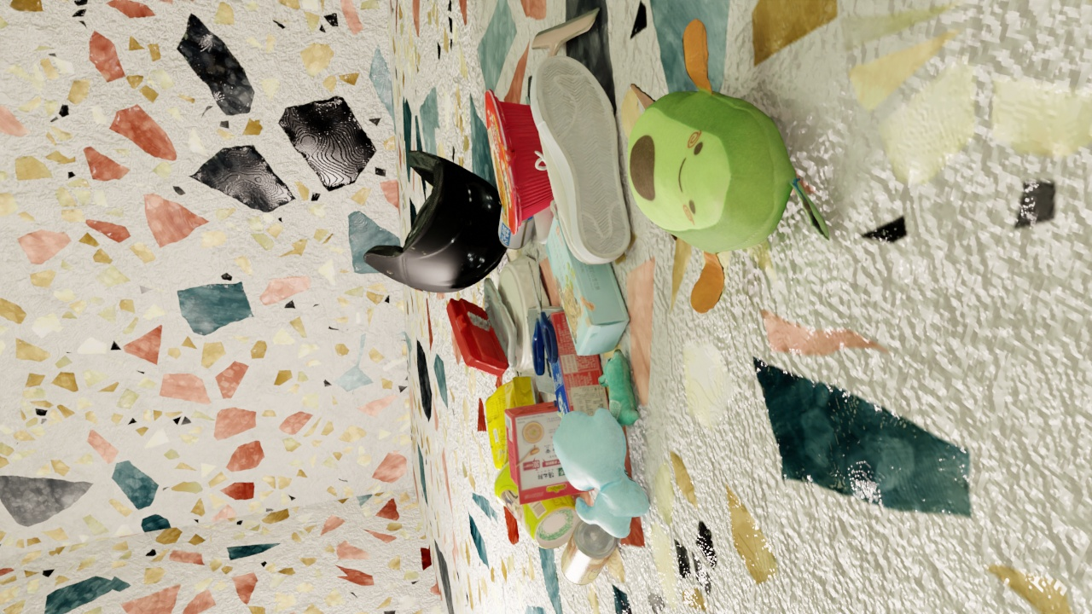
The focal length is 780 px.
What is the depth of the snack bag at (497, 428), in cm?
137.2
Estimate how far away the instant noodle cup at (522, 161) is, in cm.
104.6
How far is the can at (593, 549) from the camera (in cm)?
106.5
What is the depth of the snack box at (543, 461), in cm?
109.0
